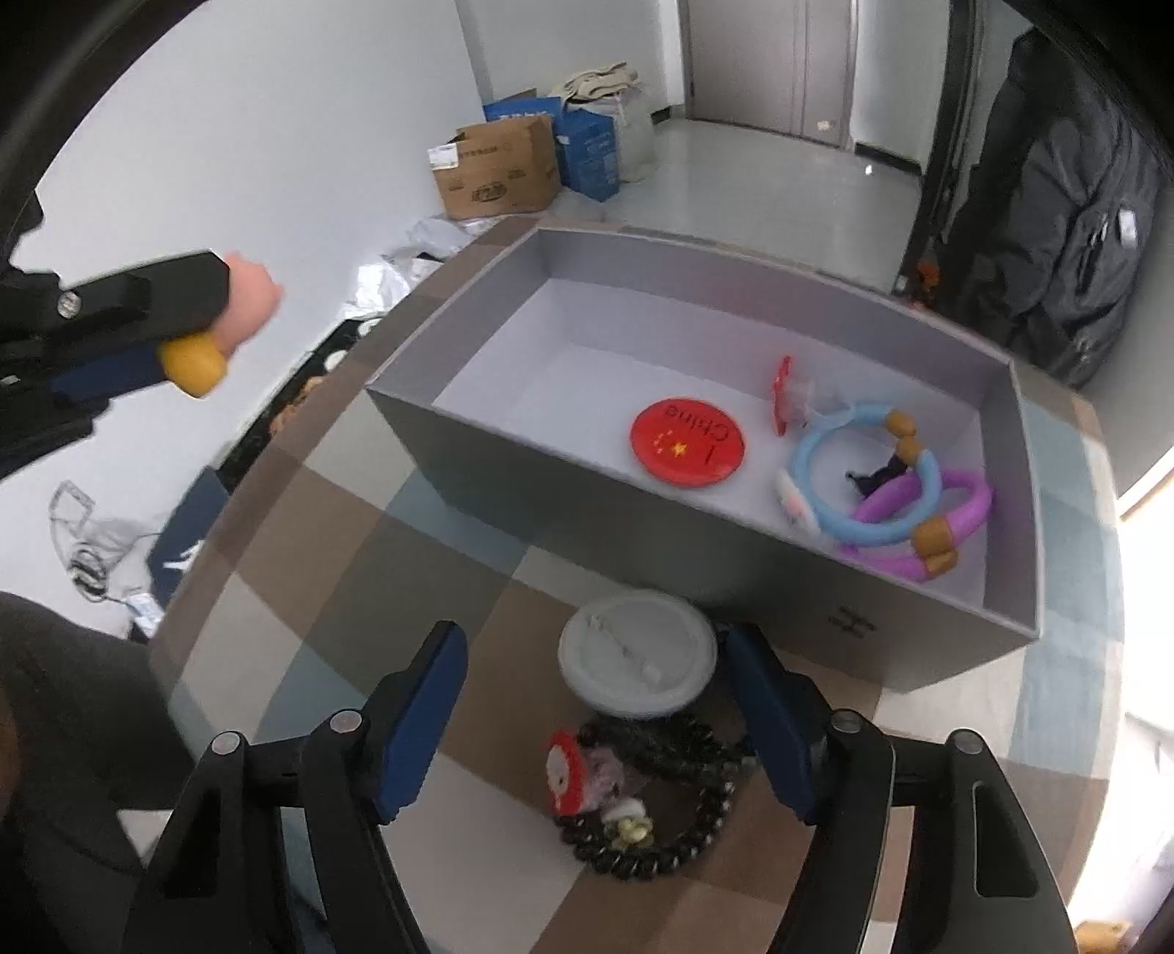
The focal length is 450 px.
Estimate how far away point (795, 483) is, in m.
0.138
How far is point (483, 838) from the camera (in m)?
0.106
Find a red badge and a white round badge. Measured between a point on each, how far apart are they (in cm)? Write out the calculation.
Red badge: at (689, 440), depth ≈ 15.9 cm
White round badge: at (637, 660), depth ≈ 11.4 cm
Offset in the image plane ≈ 6.8 cm
Depth offset = 15.9 - 11.4 = 4.5 cm
Total distance = √(offset in the image plane² + depth offset²) = √(6.8² + 4.5²) = 8.2 cm
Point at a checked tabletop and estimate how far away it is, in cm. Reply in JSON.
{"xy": [308, 528], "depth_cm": 16.6}
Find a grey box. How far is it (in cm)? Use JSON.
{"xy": [734, 543], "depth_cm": 8.7}
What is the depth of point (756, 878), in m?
0.092
